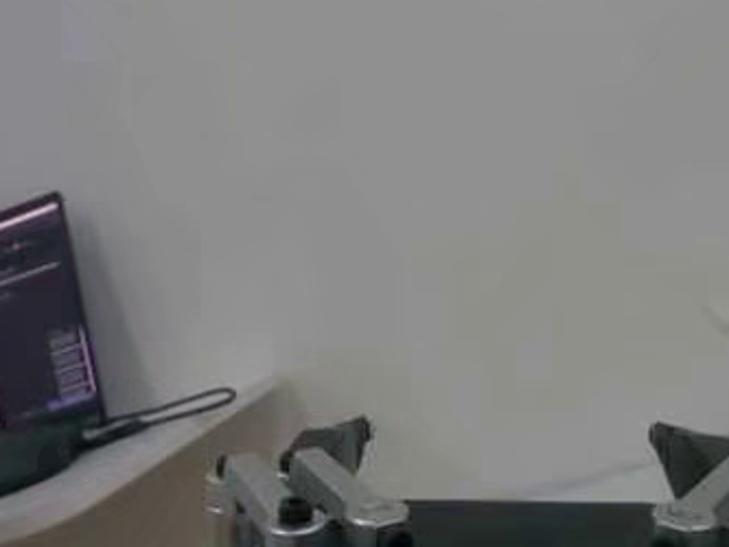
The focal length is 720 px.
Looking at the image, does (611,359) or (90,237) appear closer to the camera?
(611,359)

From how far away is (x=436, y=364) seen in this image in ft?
2.448

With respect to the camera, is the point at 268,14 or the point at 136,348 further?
the point at 136,348

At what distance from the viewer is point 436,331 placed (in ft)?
2.438

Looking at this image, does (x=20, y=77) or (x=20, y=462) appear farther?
(x=20, y=77)

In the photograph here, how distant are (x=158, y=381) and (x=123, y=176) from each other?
0.753 feet

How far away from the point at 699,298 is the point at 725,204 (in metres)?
0.094

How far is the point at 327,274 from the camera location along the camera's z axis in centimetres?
77.5

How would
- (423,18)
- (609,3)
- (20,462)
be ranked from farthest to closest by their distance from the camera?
(423,18) > (609,3) > (20,462)

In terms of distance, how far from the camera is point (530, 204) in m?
0.701

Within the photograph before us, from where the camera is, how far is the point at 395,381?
2.499 feet

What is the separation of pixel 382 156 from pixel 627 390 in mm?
343

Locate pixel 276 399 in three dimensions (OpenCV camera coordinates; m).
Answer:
(-0.090, 0.135, 0.805)

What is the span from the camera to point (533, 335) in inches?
28.03

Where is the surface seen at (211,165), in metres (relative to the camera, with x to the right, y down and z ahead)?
(-0.160, -0.116, 0.806)

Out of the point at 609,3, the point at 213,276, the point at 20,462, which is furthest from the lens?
the point at 213,276

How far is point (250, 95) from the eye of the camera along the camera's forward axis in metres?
0.785

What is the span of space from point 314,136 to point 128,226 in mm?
236

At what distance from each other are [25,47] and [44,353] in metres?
0.341

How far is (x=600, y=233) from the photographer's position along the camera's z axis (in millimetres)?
682

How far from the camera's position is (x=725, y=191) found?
25.23 inches

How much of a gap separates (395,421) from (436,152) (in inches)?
11.15

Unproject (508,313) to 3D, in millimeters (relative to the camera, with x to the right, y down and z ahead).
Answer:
(147, 41, 718)
